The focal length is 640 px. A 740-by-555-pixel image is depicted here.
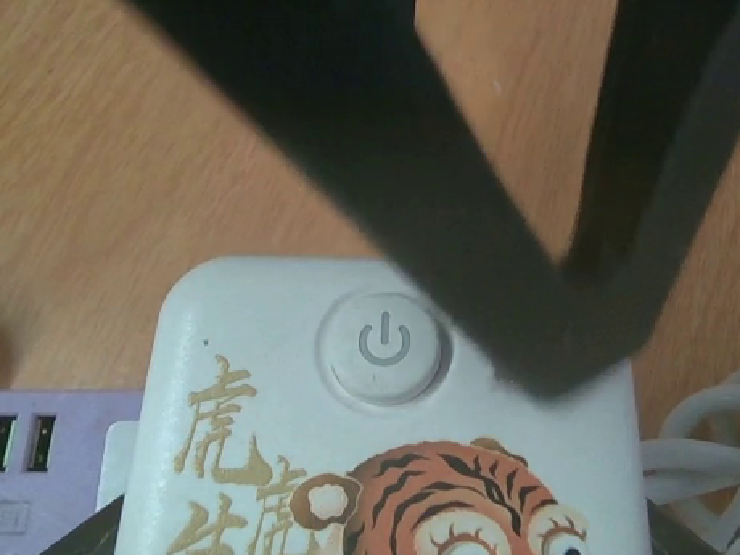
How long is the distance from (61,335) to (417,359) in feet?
0.49

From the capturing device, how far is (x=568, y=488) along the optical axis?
64mm

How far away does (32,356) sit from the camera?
183 millimetres

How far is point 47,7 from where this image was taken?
0.768 feet

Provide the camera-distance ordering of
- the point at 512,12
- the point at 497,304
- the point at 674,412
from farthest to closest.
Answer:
the point at 512,12
the point at 674,412
the point at 497,304

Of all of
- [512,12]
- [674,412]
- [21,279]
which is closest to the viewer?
[674,412]

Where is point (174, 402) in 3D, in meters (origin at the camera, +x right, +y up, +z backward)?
(-0.021, -0.014, -0.069)

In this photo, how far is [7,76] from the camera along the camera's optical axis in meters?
0.22

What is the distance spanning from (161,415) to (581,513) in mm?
45

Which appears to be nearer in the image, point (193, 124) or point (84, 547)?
point (84, 547)

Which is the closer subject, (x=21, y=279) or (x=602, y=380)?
(x=602, y=380)

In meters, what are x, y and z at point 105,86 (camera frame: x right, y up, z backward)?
(-0.091, 0.066, -0.219)

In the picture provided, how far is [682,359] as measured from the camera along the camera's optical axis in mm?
171

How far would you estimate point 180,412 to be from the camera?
6.8 cm

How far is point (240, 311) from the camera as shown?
73 millimetres

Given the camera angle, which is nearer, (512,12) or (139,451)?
(139,451)

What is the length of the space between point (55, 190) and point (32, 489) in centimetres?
10.2

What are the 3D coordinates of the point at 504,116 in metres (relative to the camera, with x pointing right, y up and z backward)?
(0.043, 0.052, -0.204)

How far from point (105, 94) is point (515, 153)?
0.458ft

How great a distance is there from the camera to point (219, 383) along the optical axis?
2.73 inches

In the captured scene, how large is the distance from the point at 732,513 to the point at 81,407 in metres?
0.15

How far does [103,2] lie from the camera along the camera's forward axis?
9.19 inches
